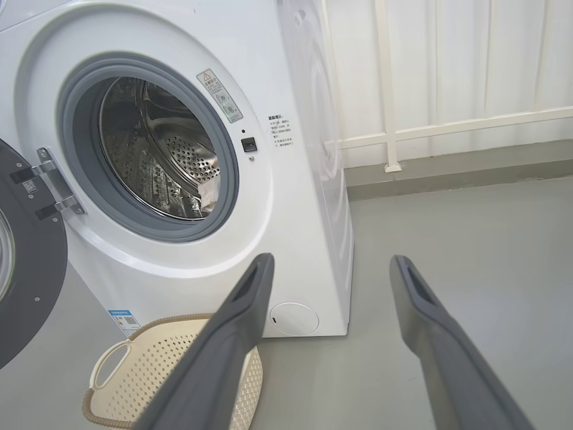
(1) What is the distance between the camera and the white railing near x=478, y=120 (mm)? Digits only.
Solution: 1052
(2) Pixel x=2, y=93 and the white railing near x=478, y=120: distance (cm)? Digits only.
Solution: 134.3
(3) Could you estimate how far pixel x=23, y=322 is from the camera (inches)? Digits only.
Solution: 20.7
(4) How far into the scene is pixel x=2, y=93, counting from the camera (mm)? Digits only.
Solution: 507
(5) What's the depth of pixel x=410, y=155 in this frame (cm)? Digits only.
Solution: 127.6
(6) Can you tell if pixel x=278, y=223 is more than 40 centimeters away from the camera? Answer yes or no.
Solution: Yes
